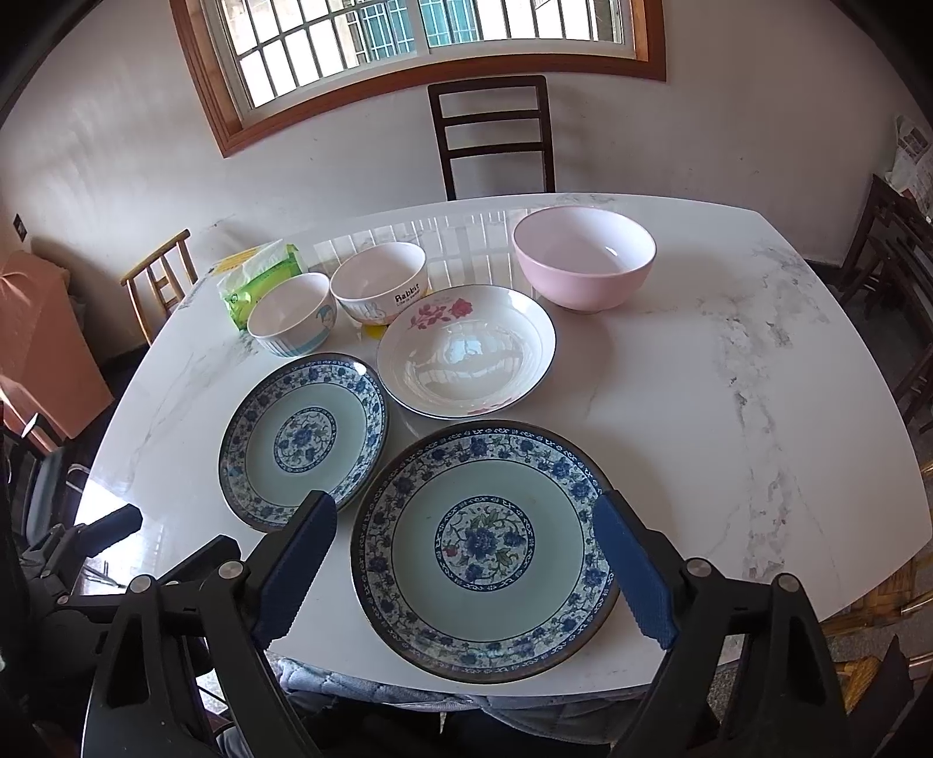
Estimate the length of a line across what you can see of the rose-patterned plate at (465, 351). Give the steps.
Actual size ≈ 17.1 cm
Opposite edges: (380, 376), (552, 325)
Size in the image = √((552 − 380)² + (376 − 325)²) = 179 px
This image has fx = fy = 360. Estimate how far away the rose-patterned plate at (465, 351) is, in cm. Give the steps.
Distance from the camera = focal length × actual size / size in the image = 360 × 17.1 / 179 = 34.4 cm
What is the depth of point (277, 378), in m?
0.37
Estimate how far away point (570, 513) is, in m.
0.25
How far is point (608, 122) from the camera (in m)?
0.85
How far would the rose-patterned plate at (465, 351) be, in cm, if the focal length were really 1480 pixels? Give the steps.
Distance from the camera = focal length × actual size / size in the image = 1480 × 17.1 / 179 = 141.4 cm
